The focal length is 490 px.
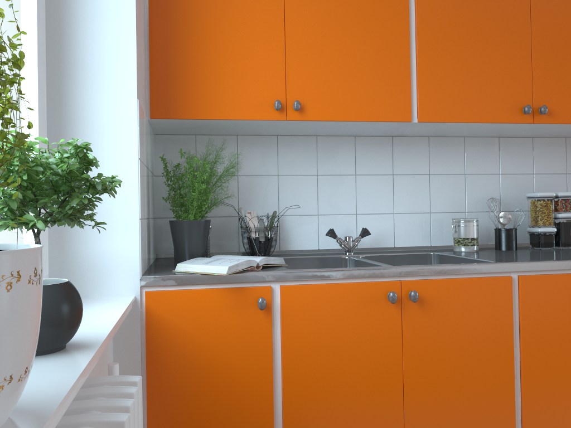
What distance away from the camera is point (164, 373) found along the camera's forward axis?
1.53 m

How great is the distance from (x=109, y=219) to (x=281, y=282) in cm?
58

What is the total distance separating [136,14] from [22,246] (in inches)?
43.4

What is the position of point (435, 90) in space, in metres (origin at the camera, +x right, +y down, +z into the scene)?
(0.68, -0.48, 2.02)

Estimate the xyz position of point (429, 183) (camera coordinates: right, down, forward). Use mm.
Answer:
(769, -123, 2398)

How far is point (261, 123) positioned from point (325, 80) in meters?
0.30

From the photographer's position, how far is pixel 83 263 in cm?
150

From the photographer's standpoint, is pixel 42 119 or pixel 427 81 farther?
pixel 427 81

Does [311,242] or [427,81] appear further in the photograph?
[311,242]

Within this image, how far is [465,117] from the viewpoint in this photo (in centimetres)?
204

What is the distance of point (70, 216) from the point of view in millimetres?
909

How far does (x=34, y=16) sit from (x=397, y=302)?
1387mm

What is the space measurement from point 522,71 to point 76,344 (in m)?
2.02

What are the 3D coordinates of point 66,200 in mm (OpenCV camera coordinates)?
(-397, -16, 958)

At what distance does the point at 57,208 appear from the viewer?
91 cm

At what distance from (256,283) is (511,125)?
1348 millimetres

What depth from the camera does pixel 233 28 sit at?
1.90m

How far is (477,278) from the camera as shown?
1.70 metres

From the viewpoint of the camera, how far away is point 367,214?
7.70ft

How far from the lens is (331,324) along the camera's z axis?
1.62 m

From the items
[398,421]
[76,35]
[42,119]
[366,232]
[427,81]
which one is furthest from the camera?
[366,232]

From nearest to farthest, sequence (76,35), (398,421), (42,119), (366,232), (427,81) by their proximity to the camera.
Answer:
1. (42,119)
2. (76,35)
3. (398,421)
4. (427,81)
5. (366,232)

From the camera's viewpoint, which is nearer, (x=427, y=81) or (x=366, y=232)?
(x=427, y=81)
